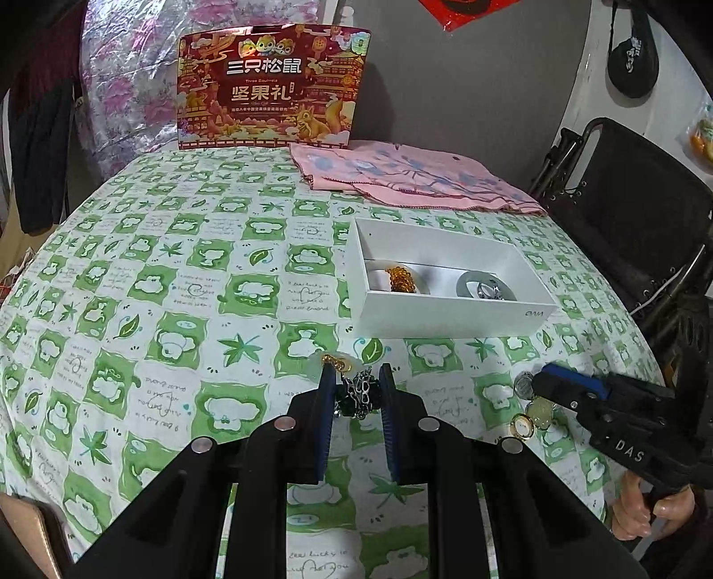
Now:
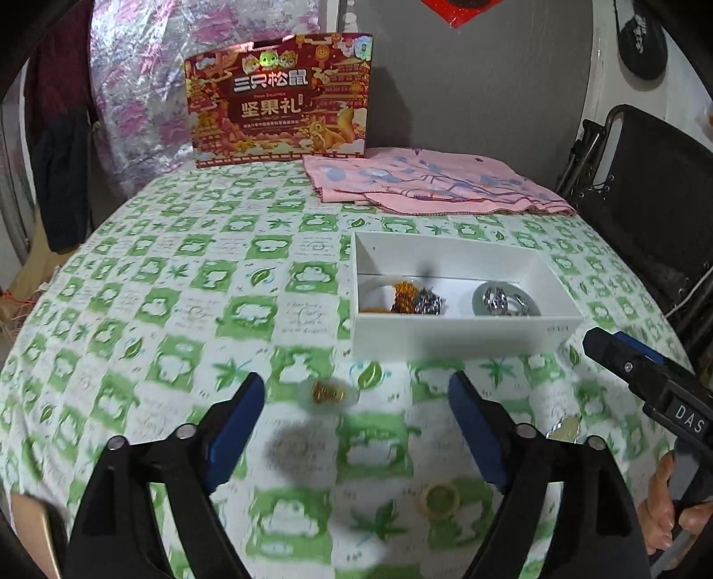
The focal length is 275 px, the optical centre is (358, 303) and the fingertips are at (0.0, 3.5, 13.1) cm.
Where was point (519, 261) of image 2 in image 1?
[498, 254]
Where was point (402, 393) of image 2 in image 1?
[402, 366]
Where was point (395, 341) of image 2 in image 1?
[398, 318]
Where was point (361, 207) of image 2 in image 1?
[349, 196]
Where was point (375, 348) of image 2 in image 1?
[380, 324]
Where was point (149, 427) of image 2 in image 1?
[154, 408]
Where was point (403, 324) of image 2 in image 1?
[407, 302]
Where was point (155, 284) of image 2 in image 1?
[148, 262]
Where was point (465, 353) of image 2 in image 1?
[454, 332]
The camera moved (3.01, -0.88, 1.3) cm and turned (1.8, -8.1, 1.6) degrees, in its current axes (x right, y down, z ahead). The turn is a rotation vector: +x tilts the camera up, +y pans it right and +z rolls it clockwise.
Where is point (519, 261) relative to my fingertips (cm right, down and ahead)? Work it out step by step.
Match in image 1: (498, 254)
Lens distortion: too large to triangulate
Depth by eye ~ 23.6 cm
Right of the camera ~ 15.9 cm
Down from the camera ~ -4.2 cm
From the fingertips = (right, down, depth) - fingertips = (15.9, -4.2, 23.6) - (0.0, 3.5, 13.1) = (15.9, -7.7, 10.5) cm
If I closed now, would that point be between the fingertips? no
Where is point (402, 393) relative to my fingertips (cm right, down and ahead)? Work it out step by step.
Match in image 1: (402, 366)
Lens distortion: small
With the camera's turn undone = (402, 366) rotated by (-1.8, 8.1, -1.6) degrees = (446, 376)
Parallax in x = 446 - 402 = 44 px
Pixels from centre = 446 - 358 = 88 px
Depth = (focal length * move right - pixels from centre * move ahead) / parallax = (275 * 3.01 - 88 * 1.3) / 44 = (827.75 - 114.4) / 44 = 713.35 / 44 = 16.2 cm
Right of the camera ~ 2.7 cm
Down from the camera ~ 5.6 cm
From the fingertips = (right, down, depth) - fingertips = (2.7, 5.6, 16.2) - (0.0, 3.5, 13.1) = (2.7, 2.1, 3.1) cm
If I closed now, would that point be between the fingertips? no
